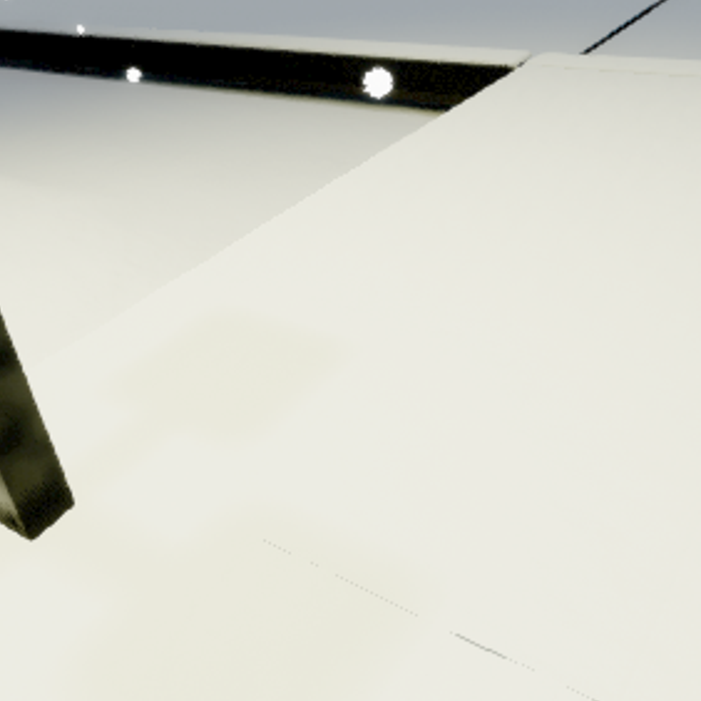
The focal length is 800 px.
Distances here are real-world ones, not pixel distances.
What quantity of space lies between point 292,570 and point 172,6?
37.3 ft

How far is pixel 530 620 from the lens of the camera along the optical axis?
202cm

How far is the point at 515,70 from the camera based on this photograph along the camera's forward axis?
20.5ft

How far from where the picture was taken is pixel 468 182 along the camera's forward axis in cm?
446

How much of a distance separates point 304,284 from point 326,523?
1.51 m

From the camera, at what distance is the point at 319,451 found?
2.65m

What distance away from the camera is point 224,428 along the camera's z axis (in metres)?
2.80

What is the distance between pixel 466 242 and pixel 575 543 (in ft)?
6.37

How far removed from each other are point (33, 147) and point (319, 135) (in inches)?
102

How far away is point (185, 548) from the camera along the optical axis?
2.34m

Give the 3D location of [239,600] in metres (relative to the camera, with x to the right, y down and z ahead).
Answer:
(-0.30, 0.68, 2.15)

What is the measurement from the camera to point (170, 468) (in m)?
2.65

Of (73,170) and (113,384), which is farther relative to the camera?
(73,170)

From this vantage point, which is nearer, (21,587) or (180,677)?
(180,677)

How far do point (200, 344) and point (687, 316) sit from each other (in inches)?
77.0

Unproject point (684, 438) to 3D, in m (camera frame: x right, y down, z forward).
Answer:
(1.07, 0.28, 2.55)

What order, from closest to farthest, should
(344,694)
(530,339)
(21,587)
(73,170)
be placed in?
1. (344,694)
2. (21,587)
3. (530,339)
4. (73,170)

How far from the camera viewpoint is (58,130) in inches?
302

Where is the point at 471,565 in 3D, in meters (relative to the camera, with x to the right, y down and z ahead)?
(0.33, 0.60, 2.20)

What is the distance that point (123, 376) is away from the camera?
3143 millimetres

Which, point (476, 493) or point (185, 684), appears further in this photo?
point (476, 493)

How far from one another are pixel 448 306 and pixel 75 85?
291 inches

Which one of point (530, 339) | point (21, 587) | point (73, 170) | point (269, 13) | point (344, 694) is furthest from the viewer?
point (269, 13)
